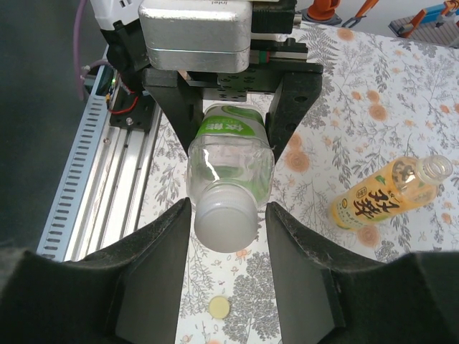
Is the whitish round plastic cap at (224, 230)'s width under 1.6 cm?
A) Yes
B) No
B)
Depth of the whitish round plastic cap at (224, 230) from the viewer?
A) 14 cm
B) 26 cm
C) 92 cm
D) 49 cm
A)
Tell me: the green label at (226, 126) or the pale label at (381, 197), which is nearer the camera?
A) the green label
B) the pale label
A)
